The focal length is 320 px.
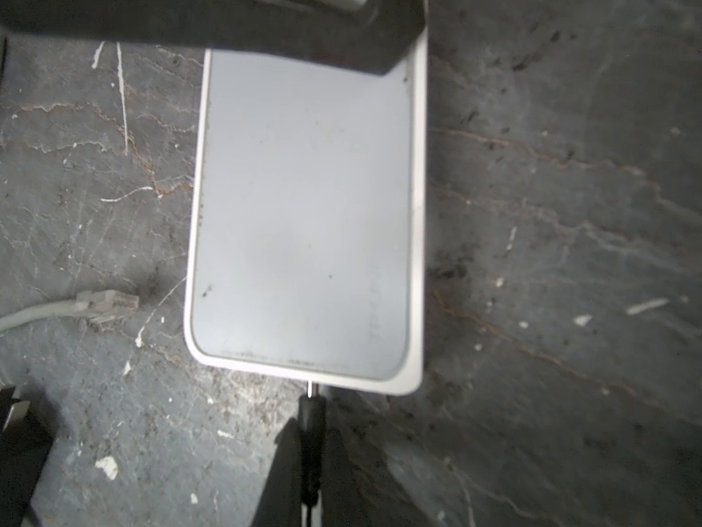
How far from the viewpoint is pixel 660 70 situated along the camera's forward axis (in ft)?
0.288

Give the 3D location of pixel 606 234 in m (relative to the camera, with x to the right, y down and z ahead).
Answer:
(0.064, -0.007, 0.087)

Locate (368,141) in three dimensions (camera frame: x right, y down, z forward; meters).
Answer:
(0.004, -0.029, 0.082)

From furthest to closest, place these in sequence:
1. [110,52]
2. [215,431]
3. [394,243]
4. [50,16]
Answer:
[110,52], [215,431], [394,243], [50,16]

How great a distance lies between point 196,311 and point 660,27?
0.467 feet

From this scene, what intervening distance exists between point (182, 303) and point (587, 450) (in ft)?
0.434

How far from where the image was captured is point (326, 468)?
0.073 meters

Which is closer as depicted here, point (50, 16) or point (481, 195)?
point (50, 16)

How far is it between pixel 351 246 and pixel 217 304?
0.141 feet

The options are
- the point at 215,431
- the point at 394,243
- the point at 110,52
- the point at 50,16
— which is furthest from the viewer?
the point at 110,52

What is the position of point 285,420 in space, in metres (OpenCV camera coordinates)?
(-0.022, 0.049, 0.104)

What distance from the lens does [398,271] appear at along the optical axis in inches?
3.05

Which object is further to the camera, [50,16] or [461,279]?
[461,279]

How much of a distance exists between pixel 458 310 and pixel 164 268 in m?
0.112

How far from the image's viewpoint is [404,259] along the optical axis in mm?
77

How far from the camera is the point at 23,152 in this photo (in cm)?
15.7

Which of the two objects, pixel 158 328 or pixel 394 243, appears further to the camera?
pixel 158 328

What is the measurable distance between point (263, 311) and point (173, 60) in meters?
0.122

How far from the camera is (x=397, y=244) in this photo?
0.256 ft

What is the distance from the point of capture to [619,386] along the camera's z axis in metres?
0.084

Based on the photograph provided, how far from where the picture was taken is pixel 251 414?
0.351 ft

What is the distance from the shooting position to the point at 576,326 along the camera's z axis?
0.087 m
